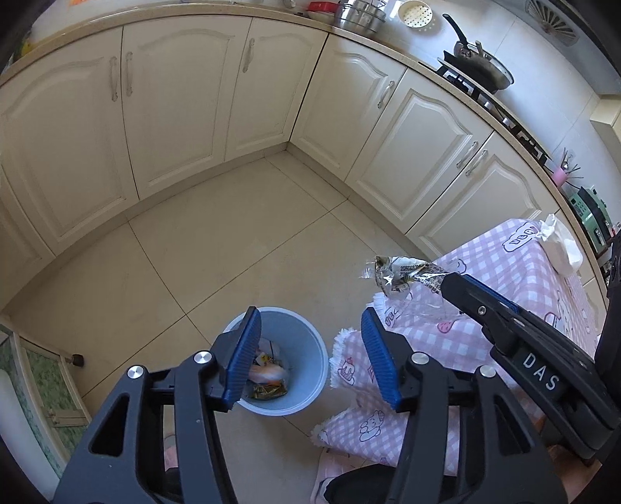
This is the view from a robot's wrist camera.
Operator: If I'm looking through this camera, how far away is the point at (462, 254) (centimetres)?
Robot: 34.7
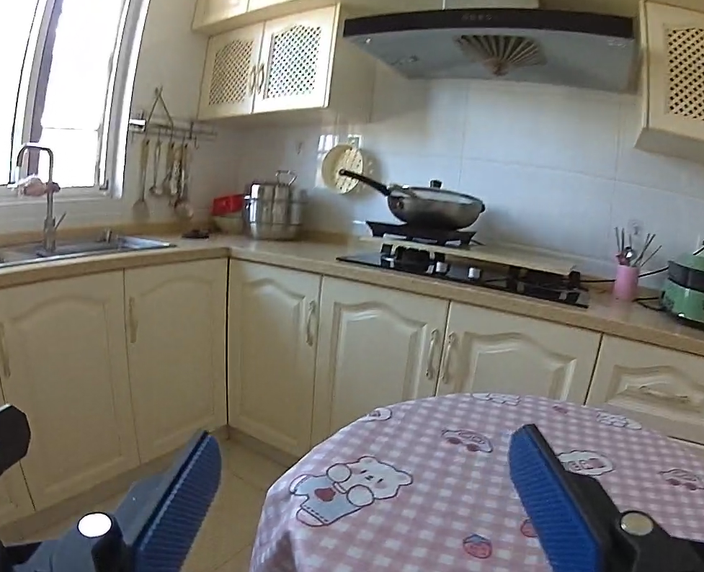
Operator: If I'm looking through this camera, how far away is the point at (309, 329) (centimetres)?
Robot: 139.4
